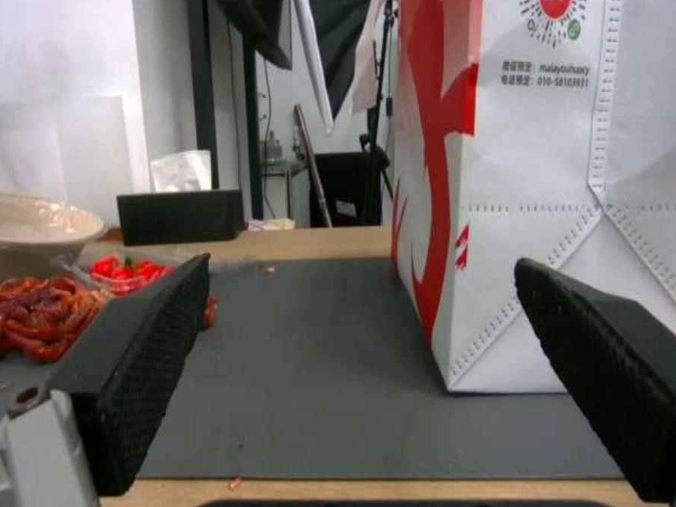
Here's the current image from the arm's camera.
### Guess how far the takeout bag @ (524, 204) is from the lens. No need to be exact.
22 cm

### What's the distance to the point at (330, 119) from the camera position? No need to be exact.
127 cm

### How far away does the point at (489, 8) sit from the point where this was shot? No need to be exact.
20 cm

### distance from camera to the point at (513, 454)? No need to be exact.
20 cm

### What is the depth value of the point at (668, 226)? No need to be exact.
22 cm

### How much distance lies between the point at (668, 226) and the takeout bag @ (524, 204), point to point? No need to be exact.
9 cm

